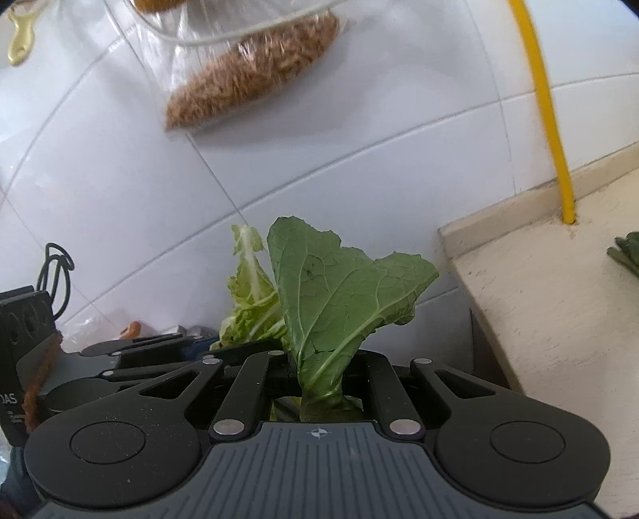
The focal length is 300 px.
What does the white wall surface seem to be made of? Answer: It seems to be made of glossy ceramic tiles.
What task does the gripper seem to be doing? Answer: Handling leafy greens
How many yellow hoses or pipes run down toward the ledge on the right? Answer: Just one
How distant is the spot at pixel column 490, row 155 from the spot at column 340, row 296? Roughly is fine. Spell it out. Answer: Thirty-one centimetres
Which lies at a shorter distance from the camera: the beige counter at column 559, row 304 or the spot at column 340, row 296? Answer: The spot at column 340, row 296
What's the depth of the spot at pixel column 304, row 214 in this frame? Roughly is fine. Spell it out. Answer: Thirty-three centimetres
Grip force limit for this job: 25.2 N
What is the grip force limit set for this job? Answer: The grip force limit is 25.2 N.
